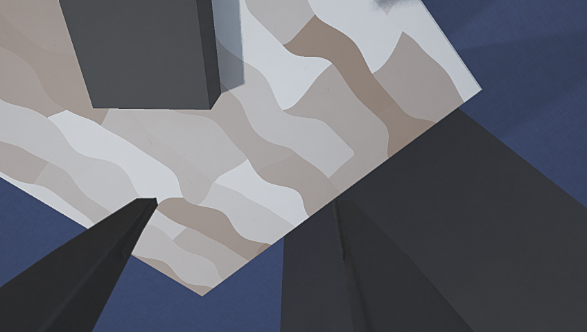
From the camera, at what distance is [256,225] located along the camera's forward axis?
1.480 ft

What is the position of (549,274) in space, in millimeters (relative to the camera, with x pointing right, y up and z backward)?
(292, -124, -364)

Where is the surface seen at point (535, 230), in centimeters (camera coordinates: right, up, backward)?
(30.7, -8.2, -40.5)

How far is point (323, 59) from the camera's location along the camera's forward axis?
0.336m

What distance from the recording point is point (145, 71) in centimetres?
29.1

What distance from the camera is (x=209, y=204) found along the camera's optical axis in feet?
1.418

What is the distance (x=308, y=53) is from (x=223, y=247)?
11.82 inches

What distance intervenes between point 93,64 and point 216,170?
0.569 feet

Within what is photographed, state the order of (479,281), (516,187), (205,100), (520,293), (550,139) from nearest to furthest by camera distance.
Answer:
(205,100) → (520,293) → (479,281) → (516,187) → (550,139)

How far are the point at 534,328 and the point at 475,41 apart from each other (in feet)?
3.226

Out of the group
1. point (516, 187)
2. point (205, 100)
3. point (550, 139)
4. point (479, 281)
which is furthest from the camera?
point (550, 139)

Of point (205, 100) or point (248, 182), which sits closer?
point (205, 100)

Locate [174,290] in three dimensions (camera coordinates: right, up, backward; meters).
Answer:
(-0.631, -0.657, -1.681)

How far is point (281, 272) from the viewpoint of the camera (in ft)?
5.288

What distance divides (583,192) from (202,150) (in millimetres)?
1661

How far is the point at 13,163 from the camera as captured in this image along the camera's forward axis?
401 mm

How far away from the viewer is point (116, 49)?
281mm

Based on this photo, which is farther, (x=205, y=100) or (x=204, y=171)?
(x=204, y=171)

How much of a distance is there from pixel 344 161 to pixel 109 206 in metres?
0.322

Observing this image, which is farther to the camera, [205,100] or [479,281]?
[479,281]

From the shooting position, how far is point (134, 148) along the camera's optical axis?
0.390 m

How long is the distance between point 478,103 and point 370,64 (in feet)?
3.346

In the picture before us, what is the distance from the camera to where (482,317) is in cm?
38.4
